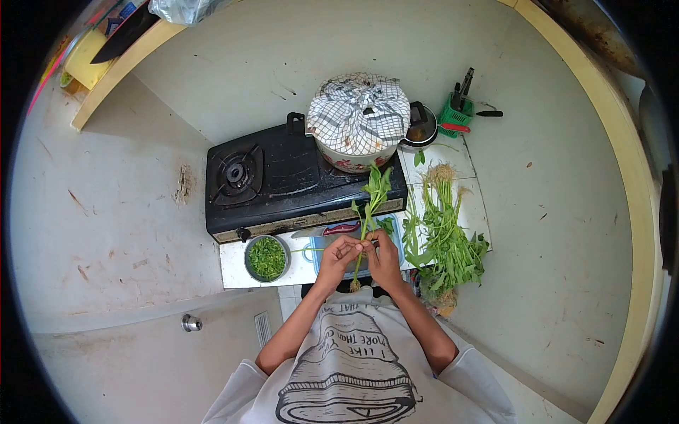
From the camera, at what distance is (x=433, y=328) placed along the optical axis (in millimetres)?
403

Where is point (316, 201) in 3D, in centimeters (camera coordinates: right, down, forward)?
(-8.4, -5.8, 66.0)

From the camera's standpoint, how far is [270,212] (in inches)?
26.33

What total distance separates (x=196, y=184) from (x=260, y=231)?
32.4cm

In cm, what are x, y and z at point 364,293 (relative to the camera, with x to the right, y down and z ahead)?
(5.2, 19.0, 54.0)

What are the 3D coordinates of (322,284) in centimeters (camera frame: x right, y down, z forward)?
(-4.6, 13.2, 43.4)

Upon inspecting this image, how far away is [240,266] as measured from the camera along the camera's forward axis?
0.75m

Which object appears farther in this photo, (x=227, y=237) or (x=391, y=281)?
(x=227, y=237)

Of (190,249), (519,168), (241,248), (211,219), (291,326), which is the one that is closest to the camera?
(291,326)

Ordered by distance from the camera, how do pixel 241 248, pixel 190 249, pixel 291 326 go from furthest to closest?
pixel 241 248 > pixel 190 249 > pixel 291 326

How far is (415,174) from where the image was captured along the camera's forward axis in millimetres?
781

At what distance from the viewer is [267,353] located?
382mm

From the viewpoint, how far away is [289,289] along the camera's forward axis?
1560mm

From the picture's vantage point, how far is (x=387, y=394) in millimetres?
209

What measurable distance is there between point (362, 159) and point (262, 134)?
443mm

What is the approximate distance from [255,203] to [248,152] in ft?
0.59

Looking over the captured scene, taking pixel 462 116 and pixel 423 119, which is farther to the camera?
pixel 462 116

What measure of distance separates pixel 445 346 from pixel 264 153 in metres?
0.78

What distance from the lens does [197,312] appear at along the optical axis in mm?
650

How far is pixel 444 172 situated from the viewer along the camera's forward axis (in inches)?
28.83

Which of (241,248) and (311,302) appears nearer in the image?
(311,302)

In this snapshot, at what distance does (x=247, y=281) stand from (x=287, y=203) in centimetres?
34.0

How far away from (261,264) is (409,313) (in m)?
0.51
